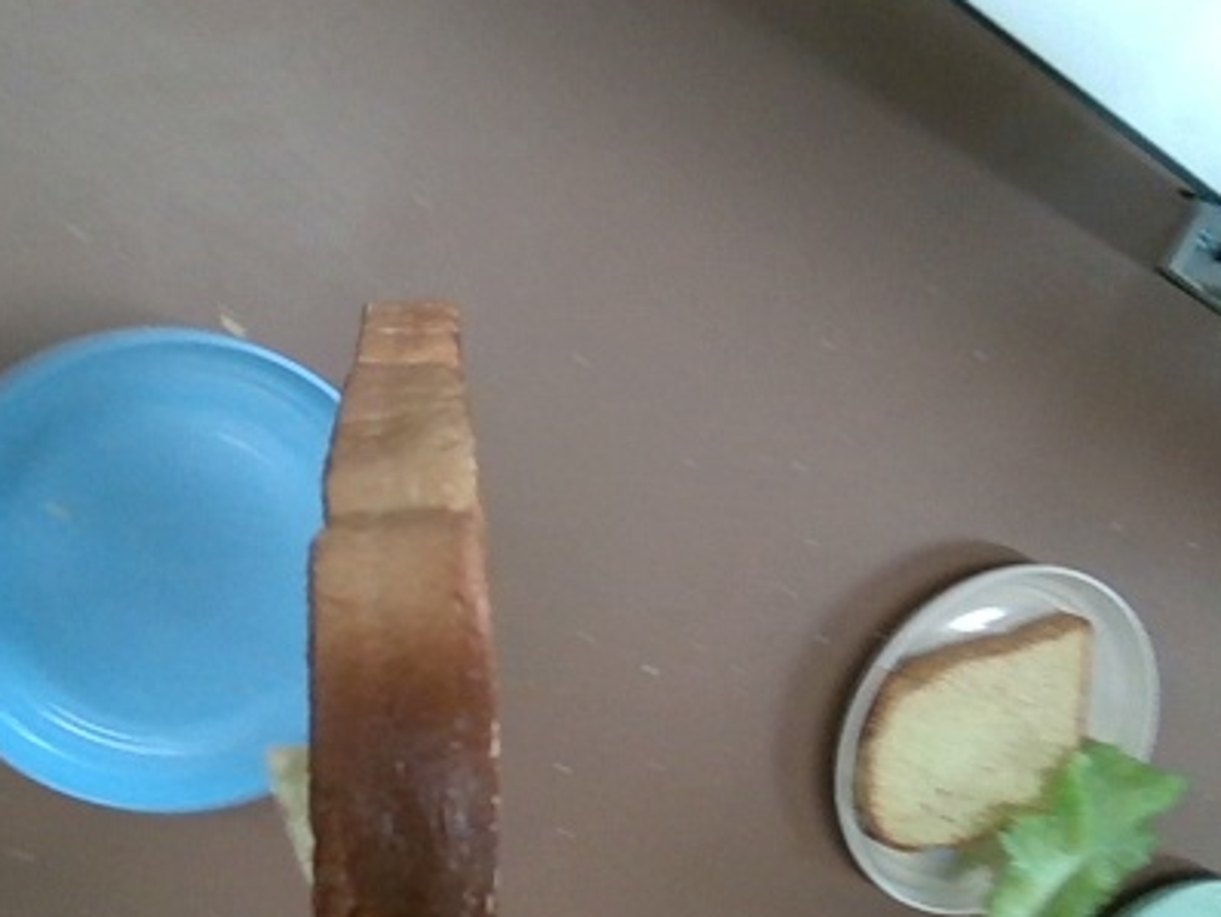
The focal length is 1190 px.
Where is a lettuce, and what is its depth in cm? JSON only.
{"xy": [1063, 854], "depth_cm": 62.4}
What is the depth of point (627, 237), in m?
0.517
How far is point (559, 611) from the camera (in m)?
0.556
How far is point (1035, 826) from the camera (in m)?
0.630
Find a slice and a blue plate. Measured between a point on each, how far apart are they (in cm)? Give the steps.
Slice: pixel (964, 731), depth ≈ 61.7 cm
Blue plate: pixel (115, 513), depth ≈ 47.7 cm
Offset across the image ≈ 41.2 cm
Depth offset = 61.7 - 47.7 = 14.0 cm
Straight-line distance = √(offset across the image² + depth offset²) = √(41.2² + 14.0²) = 43.5 cm
